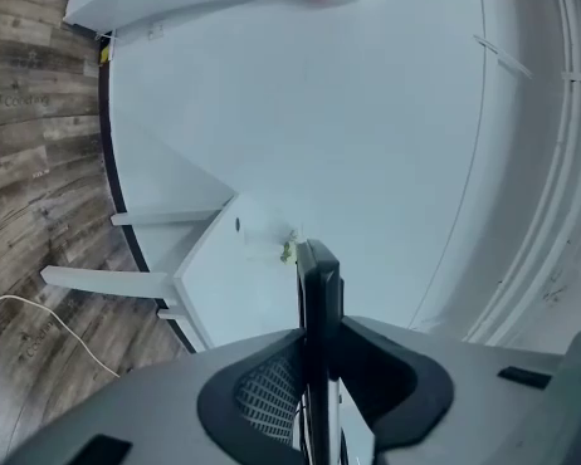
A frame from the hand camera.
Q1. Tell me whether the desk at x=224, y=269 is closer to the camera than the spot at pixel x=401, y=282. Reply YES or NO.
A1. YES

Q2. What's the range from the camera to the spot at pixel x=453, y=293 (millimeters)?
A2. Roughly 1553 mm from the viewpoint.

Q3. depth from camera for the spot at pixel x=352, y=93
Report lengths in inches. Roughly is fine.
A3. Estimated at 29 in.

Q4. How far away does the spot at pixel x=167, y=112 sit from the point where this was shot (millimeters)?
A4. 768 mm or so.

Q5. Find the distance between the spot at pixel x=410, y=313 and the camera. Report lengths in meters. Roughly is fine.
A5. Roughly 1.61 m from the viewpoint.

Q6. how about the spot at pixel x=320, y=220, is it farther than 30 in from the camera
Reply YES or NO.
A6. YES

